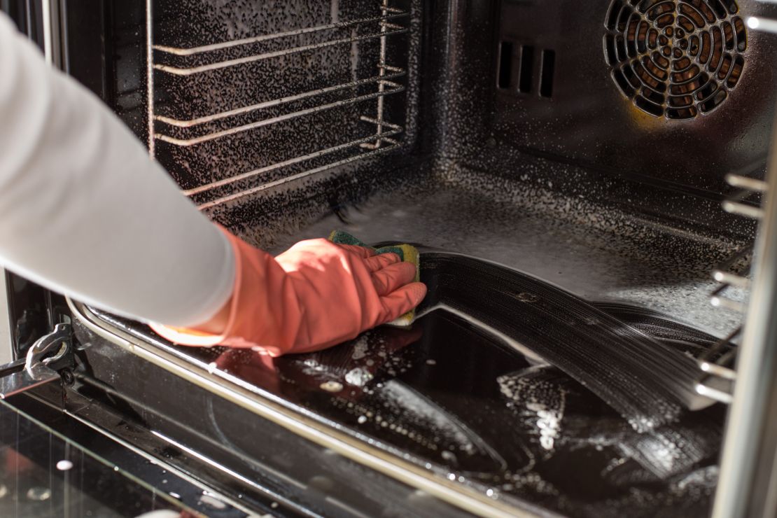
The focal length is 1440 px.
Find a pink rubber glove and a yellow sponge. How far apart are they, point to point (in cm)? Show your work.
Pink rubber glove: pixel (308, 298), depth ≈ 110.7 cm
Yellow sponge: pixel (395, 249), depth ≈ 125.9 cm
Difference across the image ≈ 7.8 cm
Depth difference = 125.9 − 110.7 = 15.2 cm
Straight-line distance = √(difference across the image² + depth difference²) = √(7.8² + 15.2²) = 17.1 cm
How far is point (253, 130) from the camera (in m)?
1.297
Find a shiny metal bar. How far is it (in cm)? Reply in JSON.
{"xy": [277, 35], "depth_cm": 126.1}
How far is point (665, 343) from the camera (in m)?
1.146
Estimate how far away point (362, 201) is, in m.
1.416
